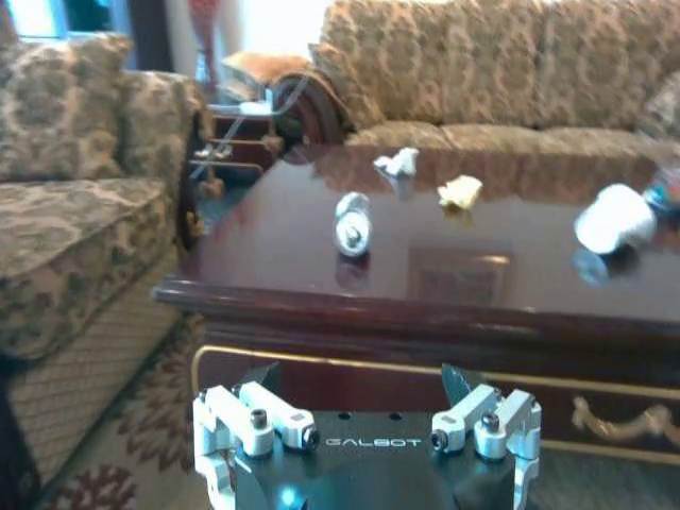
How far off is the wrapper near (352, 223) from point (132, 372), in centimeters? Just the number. 87.6
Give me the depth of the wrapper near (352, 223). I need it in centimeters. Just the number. 52.4
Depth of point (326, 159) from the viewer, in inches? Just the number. 39.7
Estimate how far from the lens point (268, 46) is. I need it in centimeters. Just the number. 233.5
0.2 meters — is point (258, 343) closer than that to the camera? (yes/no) no
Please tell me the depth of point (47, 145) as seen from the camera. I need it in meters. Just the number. 1.012
